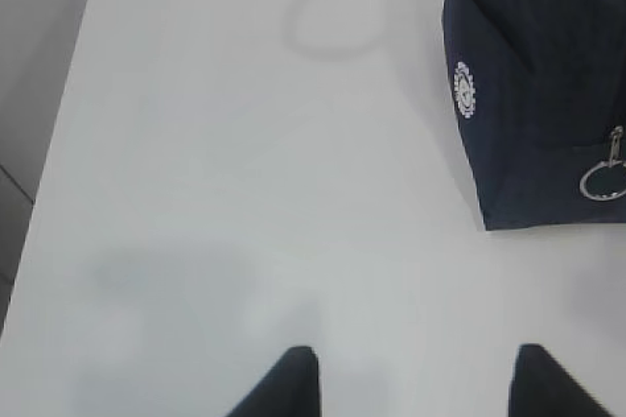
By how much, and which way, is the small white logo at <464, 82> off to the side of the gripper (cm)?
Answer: right by 3
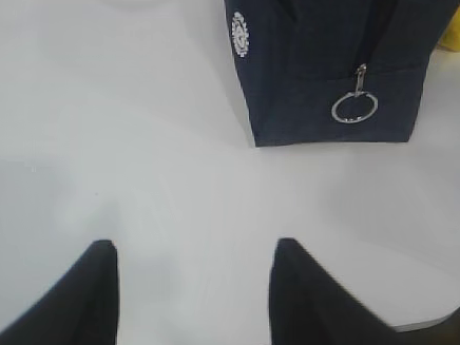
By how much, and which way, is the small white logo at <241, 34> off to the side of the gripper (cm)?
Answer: right by 4
